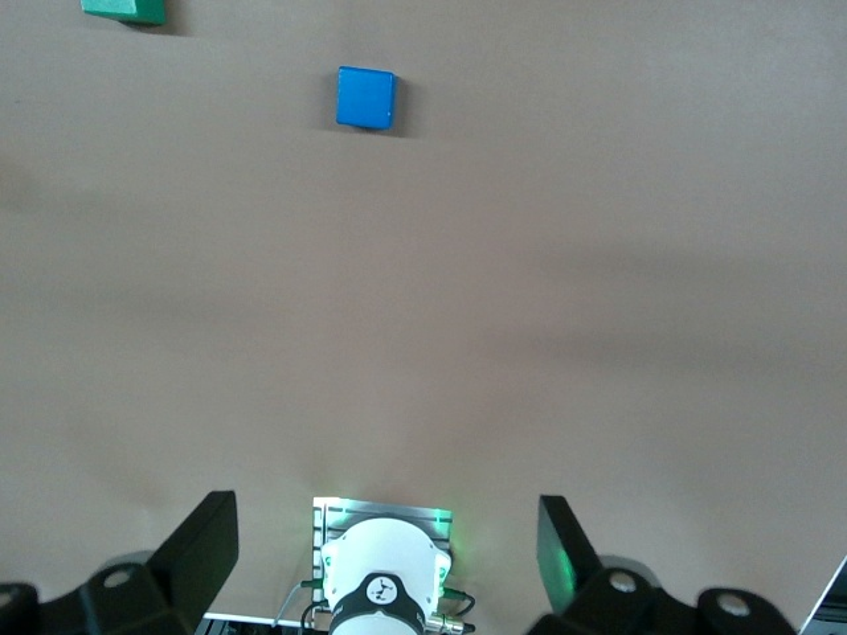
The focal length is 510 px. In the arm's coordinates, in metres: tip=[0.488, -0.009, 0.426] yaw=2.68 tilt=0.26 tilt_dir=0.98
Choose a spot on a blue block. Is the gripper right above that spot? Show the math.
Blue block: pixel (365, 89)
Spot straight below the gripper: (426, 229)
Offset right in the image ≈ -0.054 m
Offset up in the image ≈ 0.141 m
Image right, in the arm's axes = (cos(yaw), sin(yaw)) = (cos(2.68), sin(2.68)) = (-0.895, 0.445)
Image up, in the arm's axes = (-sin(yaw), cos(yaw)) = (-0.445, -0.895)
Move = offset right · image right + offset up · image up = -0.054 · (-0.895, 0.445) + 0.141 · (-0.445, -0.895) = (-0.014, -0.150) m
New position = tip + move = (0.488, -0.009) + (-0.014, -0.150) = (0.474, -0.159) m
Length of the move = √((-0.014)² + (-0.150)²) = 0.151 m
Lined up (within 0.02 m)? 0.151 ≥ 0.02, so no
